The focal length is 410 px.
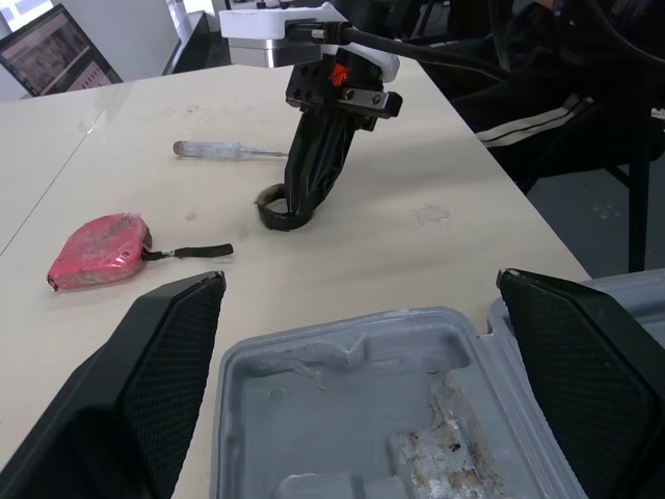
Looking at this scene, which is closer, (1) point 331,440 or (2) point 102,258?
(1) point 331,440

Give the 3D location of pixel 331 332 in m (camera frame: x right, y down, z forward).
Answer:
(0.001, 0.041, 0.208)

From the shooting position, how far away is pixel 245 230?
31.7cm

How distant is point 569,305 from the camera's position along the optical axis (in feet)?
0.243

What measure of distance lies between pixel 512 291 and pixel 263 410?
0.146 meters

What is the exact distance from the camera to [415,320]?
0.203 m

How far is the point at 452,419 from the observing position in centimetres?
18.0

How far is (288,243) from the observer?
299mm

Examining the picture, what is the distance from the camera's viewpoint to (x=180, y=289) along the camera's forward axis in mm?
82

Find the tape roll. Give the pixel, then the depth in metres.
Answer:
[282,208], 0.320 metres

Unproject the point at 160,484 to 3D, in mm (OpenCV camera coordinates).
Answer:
(-28, 38, 66)

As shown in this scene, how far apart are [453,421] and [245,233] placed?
7.95 inches

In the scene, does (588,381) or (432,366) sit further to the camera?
(432,366)

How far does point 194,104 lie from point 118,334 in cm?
51.9

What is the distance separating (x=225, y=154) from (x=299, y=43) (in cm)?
21.0

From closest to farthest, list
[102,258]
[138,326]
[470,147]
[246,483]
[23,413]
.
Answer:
[138,326] → [246,483] → [23,413] → [102,258] → [470,147]

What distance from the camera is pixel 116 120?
0.521 metres

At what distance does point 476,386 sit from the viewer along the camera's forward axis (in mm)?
182
